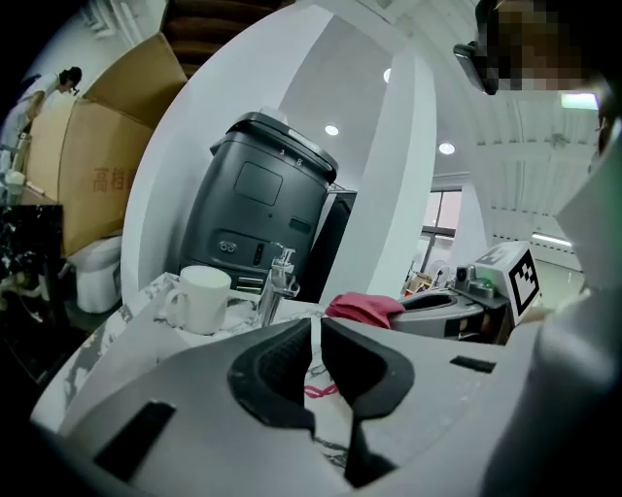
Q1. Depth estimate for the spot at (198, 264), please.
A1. 0.451 meters

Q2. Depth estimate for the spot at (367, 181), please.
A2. 0.608 meters

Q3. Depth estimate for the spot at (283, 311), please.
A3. 0.324 meters

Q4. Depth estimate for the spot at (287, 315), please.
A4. 0.328 meters

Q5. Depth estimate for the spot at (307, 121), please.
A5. 3.098 meters

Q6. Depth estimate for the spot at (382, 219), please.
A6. 0.486 meters

